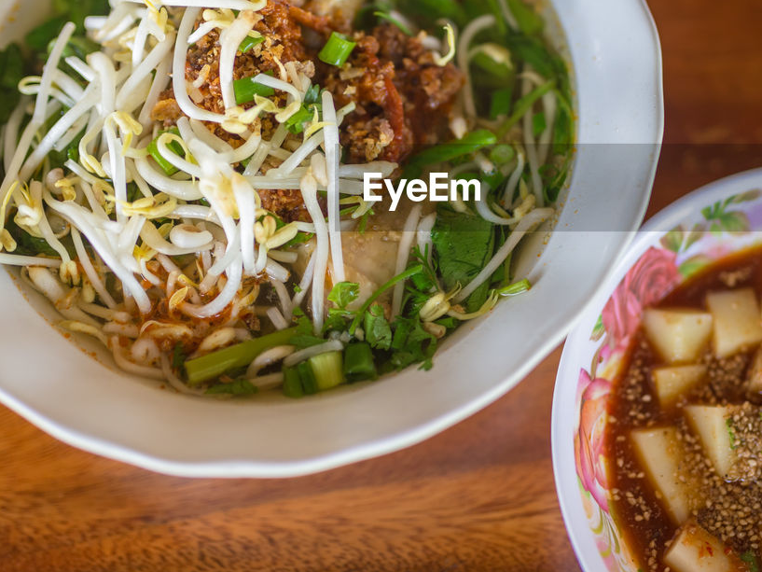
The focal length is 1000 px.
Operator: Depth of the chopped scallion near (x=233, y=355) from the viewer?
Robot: 26.9 centimeters
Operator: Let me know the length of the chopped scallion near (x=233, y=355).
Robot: 3.2 centimeters
